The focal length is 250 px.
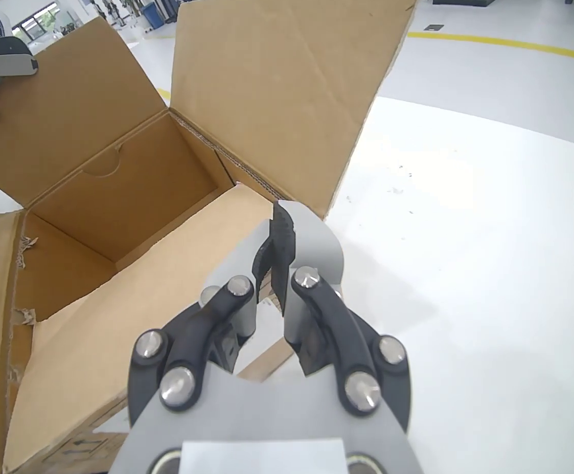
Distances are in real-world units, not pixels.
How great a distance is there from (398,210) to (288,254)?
0.255 metres

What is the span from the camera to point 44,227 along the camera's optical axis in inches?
10.90

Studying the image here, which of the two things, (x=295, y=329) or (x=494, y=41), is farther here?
(x=494, y=41)

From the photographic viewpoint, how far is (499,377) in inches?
8.06

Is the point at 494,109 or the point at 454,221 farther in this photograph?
the point at 494,109

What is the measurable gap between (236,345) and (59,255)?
32.1cm

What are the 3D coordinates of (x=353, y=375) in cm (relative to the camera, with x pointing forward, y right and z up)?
(6.0, 1.6, -3.3)

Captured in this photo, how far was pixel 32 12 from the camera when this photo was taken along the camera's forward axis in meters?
3.311

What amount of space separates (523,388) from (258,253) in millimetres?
254

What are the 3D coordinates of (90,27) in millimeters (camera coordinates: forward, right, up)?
(219, -209, 222)

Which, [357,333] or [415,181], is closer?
[357,333]

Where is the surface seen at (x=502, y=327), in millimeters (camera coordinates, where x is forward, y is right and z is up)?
(222, 195, -82)

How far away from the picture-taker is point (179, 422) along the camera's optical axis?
5.3 cm

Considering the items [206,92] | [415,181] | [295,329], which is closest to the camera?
[295,329]

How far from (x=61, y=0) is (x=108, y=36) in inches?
249.17

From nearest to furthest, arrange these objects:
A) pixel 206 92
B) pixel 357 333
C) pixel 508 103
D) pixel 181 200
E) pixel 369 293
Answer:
pixel 357 333 → pixel 206 92 → pixel 369 293 → pixel 181 200 → pixel 508 103

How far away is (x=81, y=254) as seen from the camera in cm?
31.8

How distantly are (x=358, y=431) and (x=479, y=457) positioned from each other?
0.225m

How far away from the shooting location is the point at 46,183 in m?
0.266

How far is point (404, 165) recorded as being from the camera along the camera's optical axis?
1.135 ft

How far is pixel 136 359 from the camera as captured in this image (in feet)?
0.212

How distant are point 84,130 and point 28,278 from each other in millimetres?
172

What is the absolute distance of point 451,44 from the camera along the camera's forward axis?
1579 millimetres
